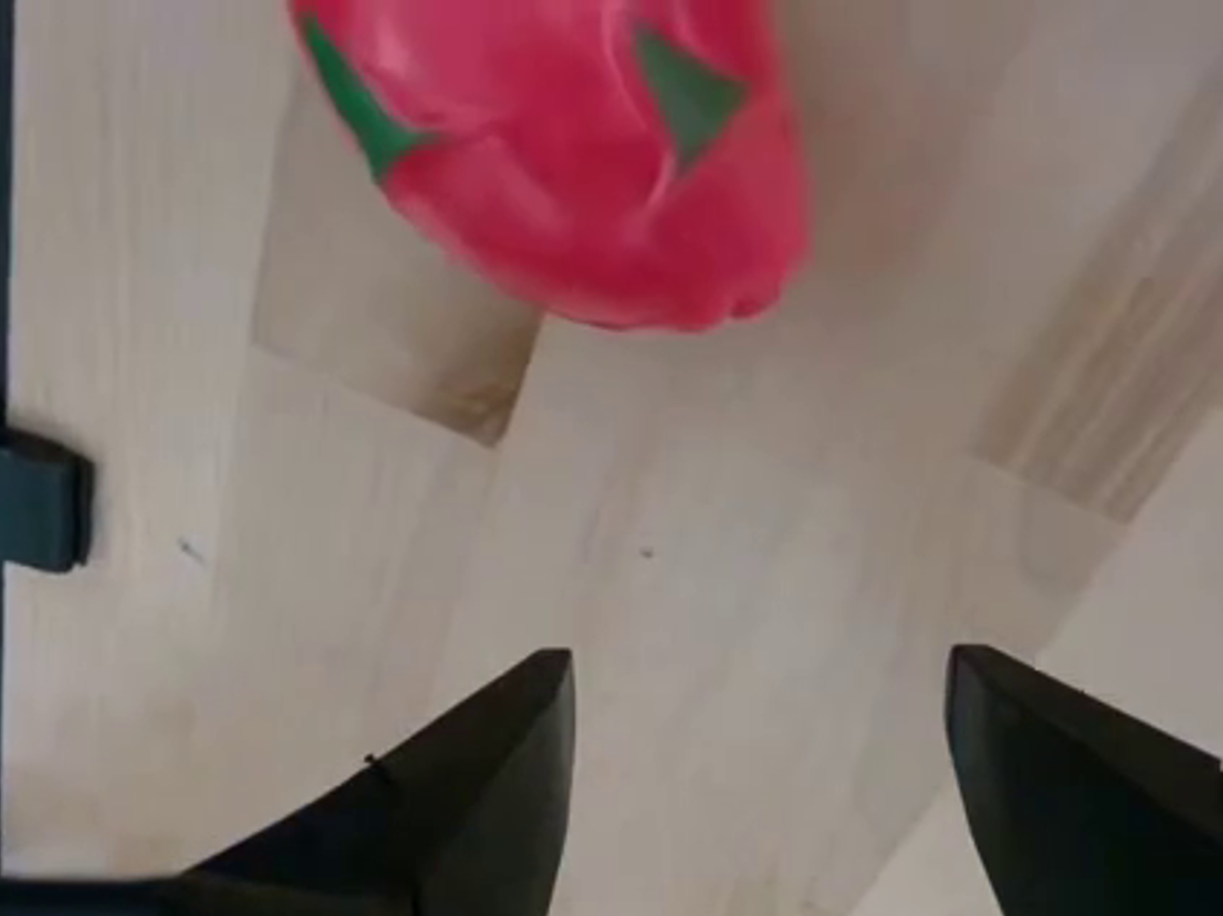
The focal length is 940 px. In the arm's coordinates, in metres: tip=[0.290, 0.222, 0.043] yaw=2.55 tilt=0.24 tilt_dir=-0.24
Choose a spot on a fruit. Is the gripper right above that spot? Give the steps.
Fruit: at (565, 131)
Where the gripper would land: (802, 519)
Gap right in the picture ≈ -0.023 m
Gap up in the picture ≈ 0.059 m
Picture right, in the arm's axes = (cos(yaw), sin(yaw)) = (cos(2.55), sin(2.55)) = (-0.830, 0.558)
Picture up, in the arm's axes = (-sin(yaw), cos(yaw)) = (-0.558, -0.830)
Move = gap right · picture right + gap up · picture up = -0.023 · (-0.830, 0.558) + 0.059 · (-0.558, -0.830) = (-0.014, -0.062) m
New position = tip + move = (0.290, 0.222) + (-0.014, -0.062) = (0.276, 0.160) m
Length of the move = √((-0.014)² + (-0.062)²) = 0.064 m
Lined up (within 0.02 m)? 0.064 ≥ 0.02, so no
